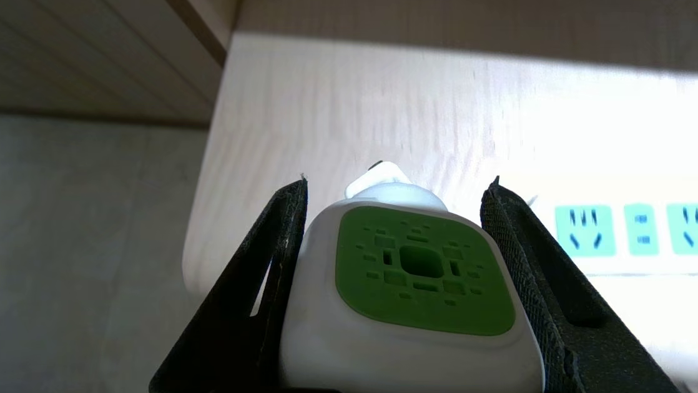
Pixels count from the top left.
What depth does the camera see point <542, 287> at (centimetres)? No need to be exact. Its depth is about 8 cm.
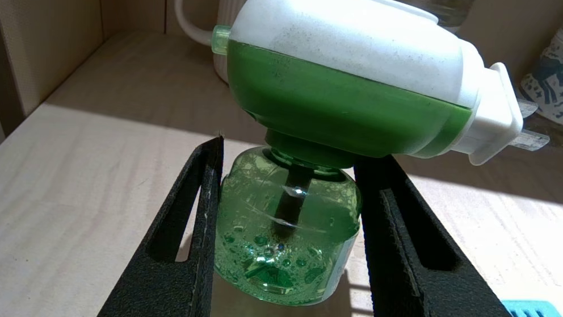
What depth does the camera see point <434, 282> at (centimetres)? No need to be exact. Its depth is about 7 cm.
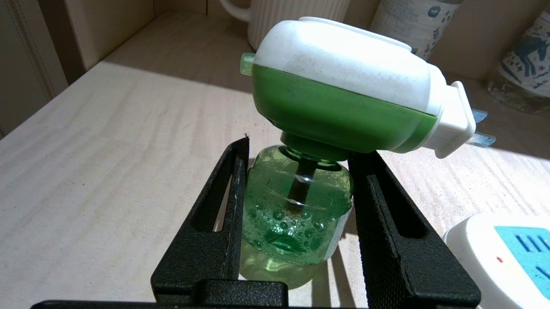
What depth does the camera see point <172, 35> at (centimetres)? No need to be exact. Its depth is about 26 cm.
